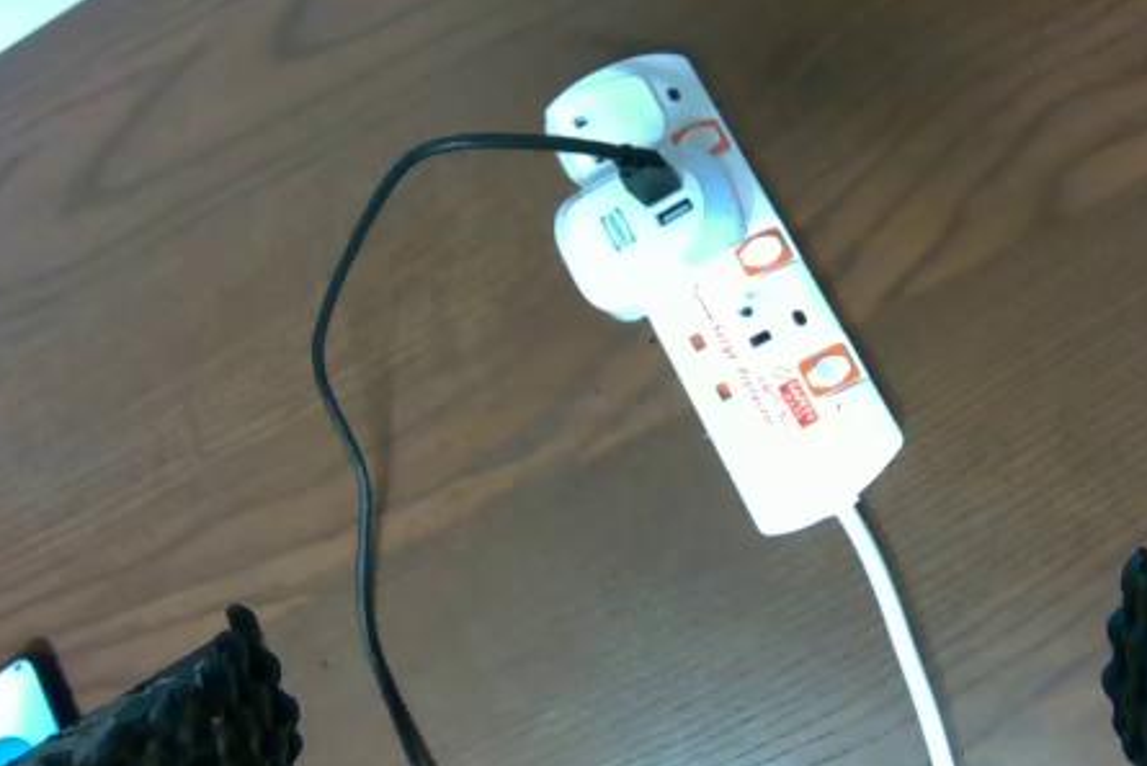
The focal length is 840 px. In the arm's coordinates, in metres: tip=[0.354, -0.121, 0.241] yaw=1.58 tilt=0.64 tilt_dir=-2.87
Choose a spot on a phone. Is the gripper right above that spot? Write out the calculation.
Phone: at (11, 713)
Where the gripper would land: (790, 570)
Error right in the image ~ -0.365 m
Error up in the image ~ -0.073 m
Image right, in the arm's axes = (cos(yaw), sin(yaw)) = (cos(1.58), sin(1.58)) = (-0.009, 1.000)
Image up, in the arm's axes = (-sin(yaw), cos(yaw)) = (-1.000, -0.009)
Move = error right * image right + error up * image up = -0.365 * (-0.009, 1.000) + (-0.073) * (-1.000, -0.009) = (0.076, -0.364) m
Target = tip + move = (0.354, -0.121) + (0.076, -0.364) = (0.430, -0.485) m
Length of the move = sqrt(0.076**2 + (-0.364)**2) = 0.372 m
Lined up (within 0.02 m)? 0.372 >= 0.02, so no
